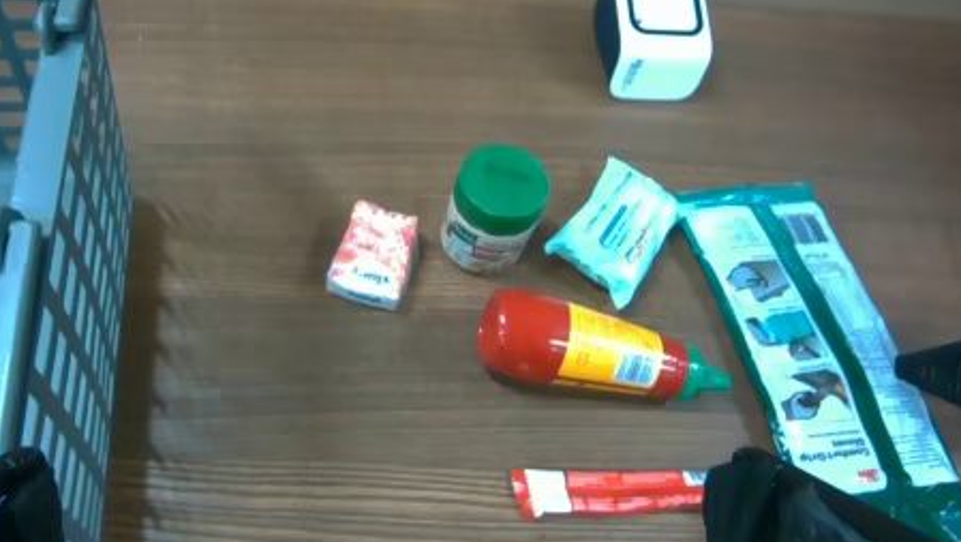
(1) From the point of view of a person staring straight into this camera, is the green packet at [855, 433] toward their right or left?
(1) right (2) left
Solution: (2) left
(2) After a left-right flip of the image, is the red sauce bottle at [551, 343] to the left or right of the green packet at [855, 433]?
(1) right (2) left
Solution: (1) right
